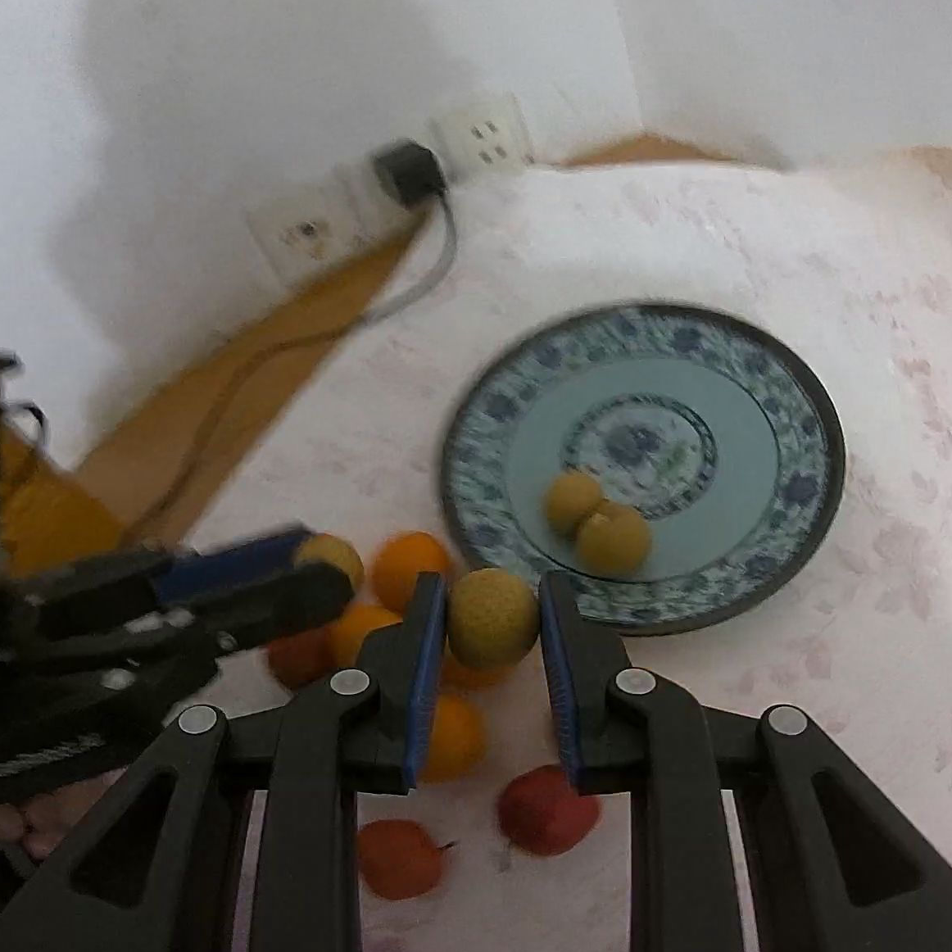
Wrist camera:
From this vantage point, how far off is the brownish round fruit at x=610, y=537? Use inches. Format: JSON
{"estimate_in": 6.7}
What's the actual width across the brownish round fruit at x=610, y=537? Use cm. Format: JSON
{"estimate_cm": 2.6}
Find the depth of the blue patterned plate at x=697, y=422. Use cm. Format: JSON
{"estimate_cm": 21.5}
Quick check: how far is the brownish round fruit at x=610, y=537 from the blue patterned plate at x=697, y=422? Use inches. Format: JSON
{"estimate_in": 3.2}
